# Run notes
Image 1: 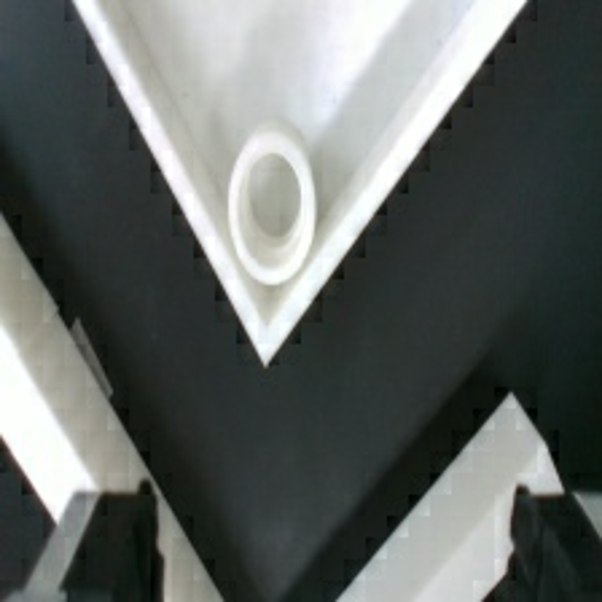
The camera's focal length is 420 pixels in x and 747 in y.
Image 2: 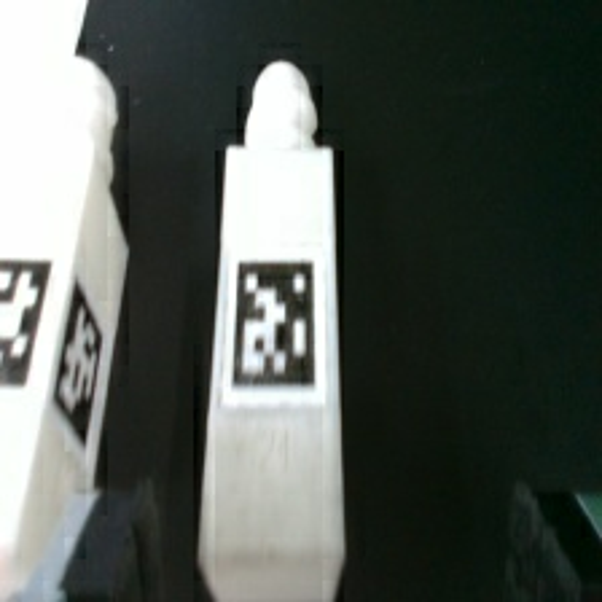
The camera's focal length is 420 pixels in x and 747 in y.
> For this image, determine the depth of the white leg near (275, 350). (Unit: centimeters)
10.0 centimeters.
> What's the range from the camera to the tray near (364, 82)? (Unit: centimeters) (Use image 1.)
17.6 centimeters.
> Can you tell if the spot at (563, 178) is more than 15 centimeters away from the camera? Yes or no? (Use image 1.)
Yes.
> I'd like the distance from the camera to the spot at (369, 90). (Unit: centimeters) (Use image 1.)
17.7 centimeters.
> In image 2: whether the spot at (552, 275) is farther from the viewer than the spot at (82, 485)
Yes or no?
Yes.
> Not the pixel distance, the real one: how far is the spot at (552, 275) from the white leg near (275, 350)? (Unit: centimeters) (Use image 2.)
10.4 centimeters.
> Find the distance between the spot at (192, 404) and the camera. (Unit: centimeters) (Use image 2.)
12.9 centimeters.
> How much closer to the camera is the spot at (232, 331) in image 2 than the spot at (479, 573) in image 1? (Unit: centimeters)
8.3 centimeters.
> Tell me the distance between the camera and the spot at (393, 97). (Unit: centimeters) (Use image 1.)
17.8 centimeters.
